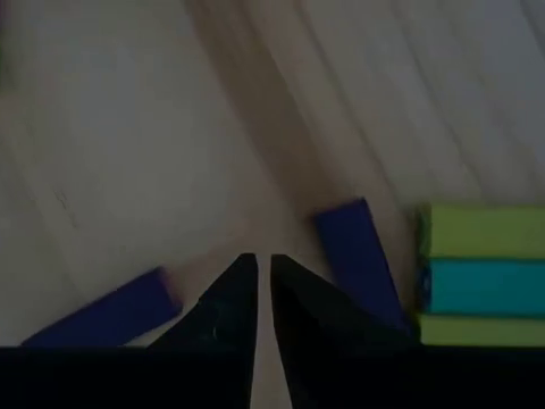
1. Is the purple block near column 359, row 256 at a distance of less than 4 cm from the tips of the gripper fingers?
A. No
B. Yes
A
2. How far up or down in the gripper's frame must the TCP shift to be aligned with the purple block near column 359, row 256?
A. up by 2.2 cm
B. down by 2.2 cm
B
